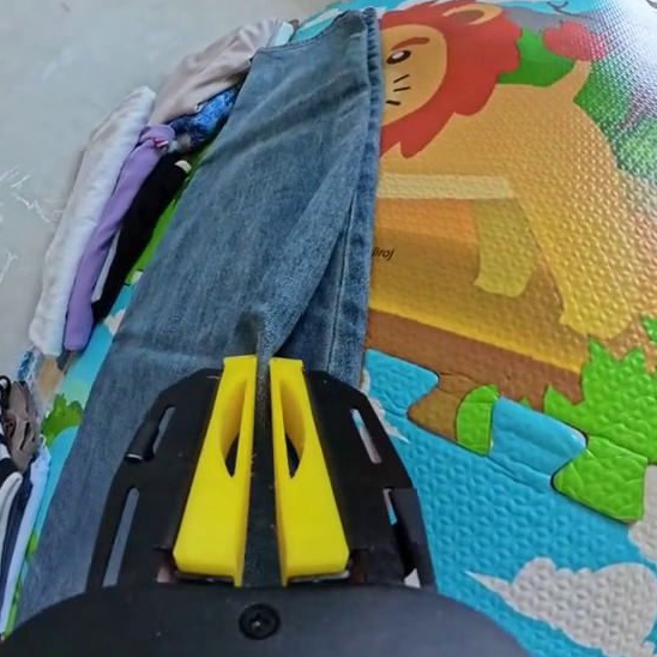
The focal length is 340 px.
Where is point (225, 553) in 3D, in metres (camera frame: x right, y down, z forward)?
(-0.019, 0.045, 0.057)

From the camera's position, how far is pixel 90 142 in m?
0.62

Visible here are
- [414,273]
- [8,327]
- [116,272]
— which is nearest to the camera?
[414,273]

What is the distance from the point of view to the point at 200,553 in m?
0.06

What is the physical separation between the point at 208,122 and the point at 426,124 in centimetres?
45.5

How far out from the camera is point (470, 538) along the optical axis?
15.2cm

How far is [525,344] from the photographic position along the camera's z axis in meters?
0.18

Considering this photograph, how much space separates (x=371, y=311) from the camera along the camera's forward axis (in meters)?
0.25

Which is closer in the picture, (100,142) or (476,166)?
(476,166)

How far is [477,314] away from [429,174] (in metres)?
0.14

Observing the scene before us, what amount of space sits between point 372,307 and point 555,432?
5.72 inches

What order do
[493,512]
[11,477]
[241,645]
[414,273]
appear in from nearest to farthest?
[241,645], [493,512], [414,273], [11,477]

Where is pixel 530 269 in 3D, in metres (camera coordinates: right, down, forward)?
(0.131, -0.039, 0.199)

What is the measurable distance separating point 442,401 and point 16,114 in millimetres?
1054

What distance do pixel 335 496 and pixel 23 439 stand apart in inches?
23.95

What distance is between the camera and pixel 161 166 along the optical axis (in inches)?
20.76

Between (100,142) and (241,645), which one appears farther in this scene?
(100,142)

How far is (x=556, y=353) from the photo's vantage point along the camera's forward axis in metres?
0.17

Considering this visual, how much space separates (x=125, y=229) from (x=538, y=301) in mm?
584

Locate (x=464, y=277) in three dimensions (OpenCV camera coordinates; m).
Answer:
(0.092, -0.035, 0.221)

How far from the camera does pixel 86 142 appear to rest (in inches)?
26.71

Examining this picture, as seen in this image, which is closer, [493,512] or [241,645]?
[241,645]

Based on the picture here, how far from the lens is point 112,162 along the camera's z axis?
485 mm
